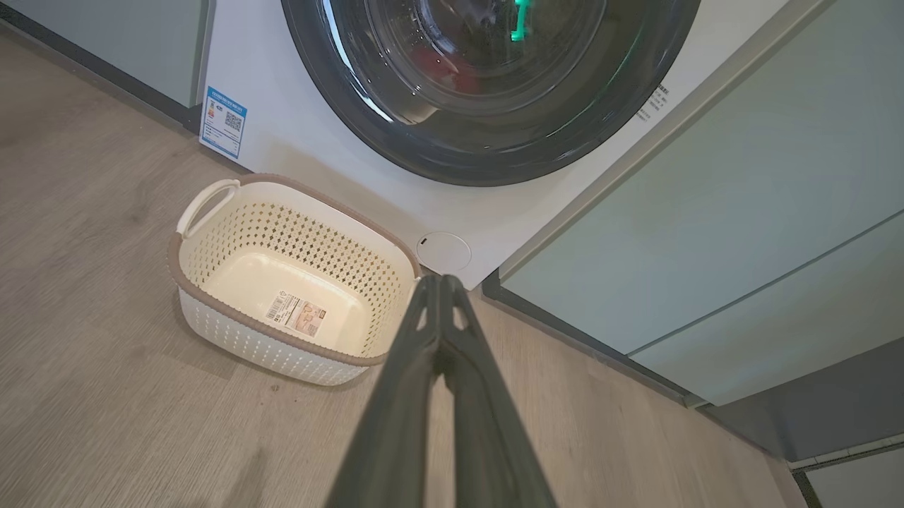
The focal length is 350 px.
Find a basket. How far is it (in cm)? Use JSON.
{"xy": [296, 233], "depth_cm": 56.5}
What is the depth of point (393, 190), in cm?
62.2
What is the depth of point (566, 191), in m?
0.570
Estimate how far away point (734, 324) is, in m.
0.746
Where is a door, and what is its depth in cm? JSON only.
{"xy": [494, 155], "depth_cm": 50.6}
